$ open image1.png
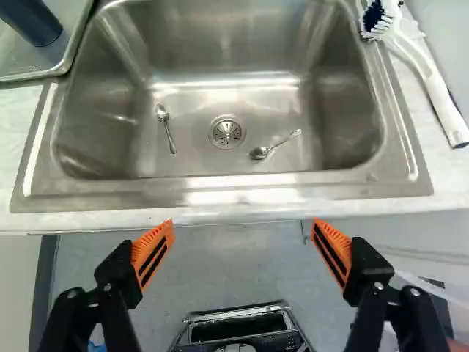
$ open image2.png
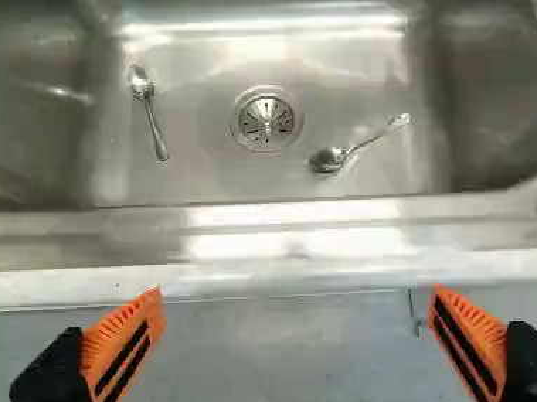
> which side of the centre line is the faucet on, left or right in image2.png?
left
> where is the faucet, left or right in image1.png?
left
